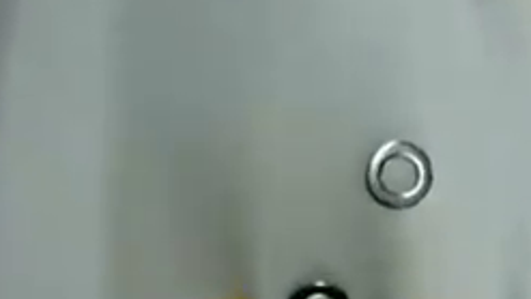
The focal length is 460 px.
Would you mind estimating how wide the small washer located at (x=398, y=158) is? 1.9cm
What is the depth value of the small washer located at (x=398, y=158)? 12.9cm
